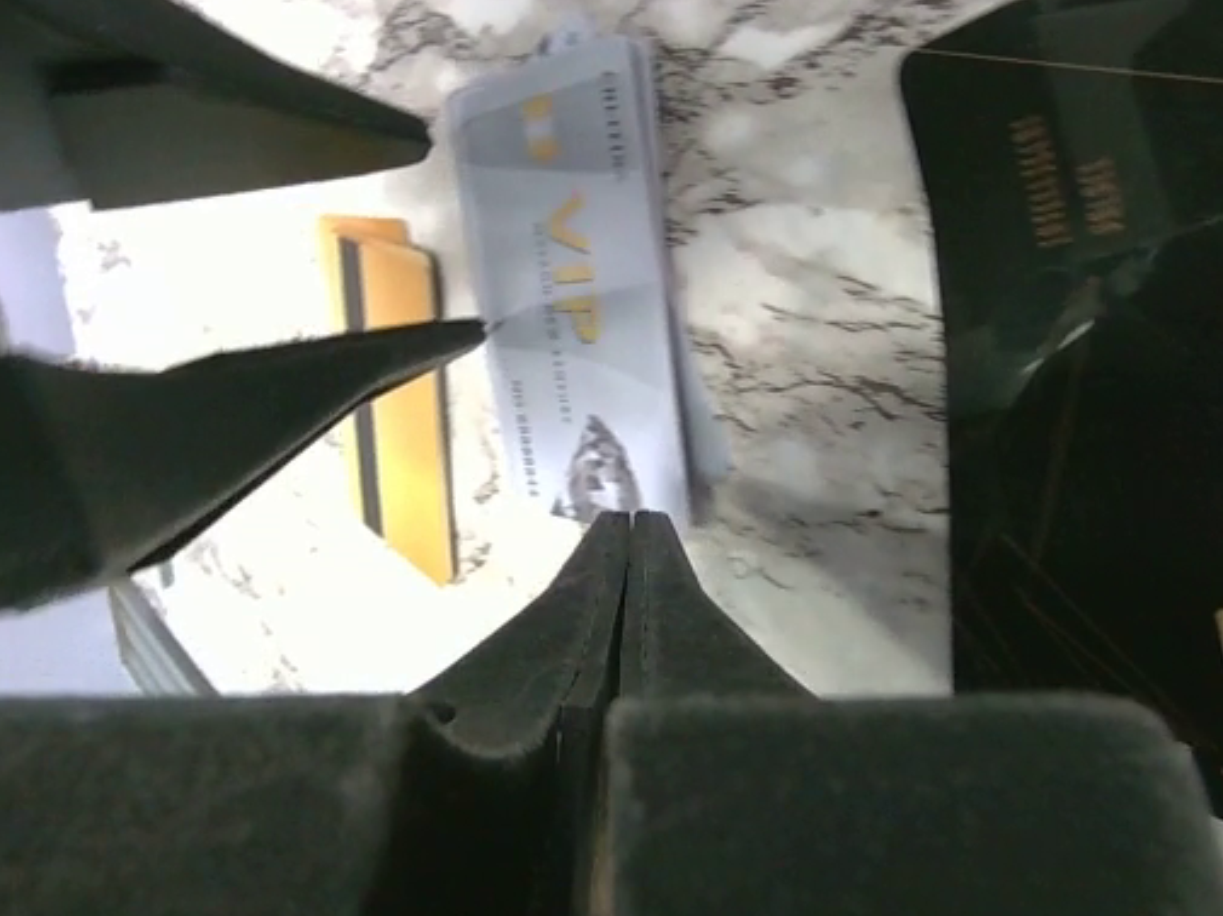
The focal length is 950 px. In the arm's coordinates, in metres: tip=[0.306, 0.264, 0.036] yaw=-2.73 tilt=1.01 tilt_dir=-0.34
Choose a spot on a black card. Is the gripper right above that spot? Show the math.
Black card: at (1183, 165)
Going straight down, the gripper lands at: (729, 502)
Gap right in the image ≈ 0.069 m
Gap up in the image ≈ 0.056 m
Image right, in the arm's axes = (cos(yaw), sin(yaw)) = (cos(-2.73), sin(-2.73)) = (-0.916, -0.400)
Image up, in the arm's axes = (-sin(yaw), cos(yaw)) = (0.400, -0.916)
Move = gap right × image right + gap up × image up = 0.069 × (-0.916, -0.400) + 0.056 × (0.400, -0.916) = (-0.041, -0.079) m
Goal = tip + move = (0.306, 0.264) + (-0.041, -0.079) = (0.265, 0.185) m
Length of the move = √((-0.041)² + (-0.079)²) = 0.089 m
Lined up (within 0.02 m)? 0.089 ≥ 0.02, so no
